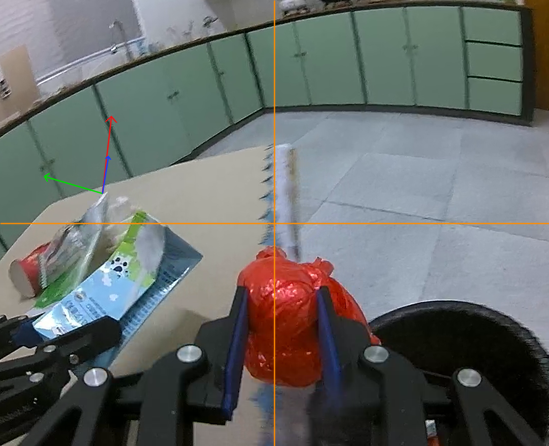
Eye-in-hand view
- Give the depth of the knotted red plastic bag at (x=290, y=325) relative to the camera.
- 0.11 metres
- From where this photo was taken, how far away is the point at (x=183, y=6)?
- 2.19 metres
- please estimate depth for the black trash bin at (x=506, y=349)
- 0.33 metres
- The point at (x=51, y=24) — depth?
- 1.38 metres
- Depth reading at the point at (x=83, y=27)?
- 1.58 metres
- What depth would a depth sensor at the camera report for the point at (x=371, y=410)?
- 0.06 metres
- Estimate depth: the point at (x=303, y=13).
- 1.88 metres
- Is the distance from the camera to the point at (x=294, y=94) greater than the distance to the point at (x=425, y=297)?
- yes
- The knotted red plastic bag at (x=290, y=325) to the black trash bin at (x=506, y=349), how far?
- 0.42 metres
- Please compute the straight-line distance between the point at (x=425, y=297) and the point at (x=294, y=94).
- 1.99 metres
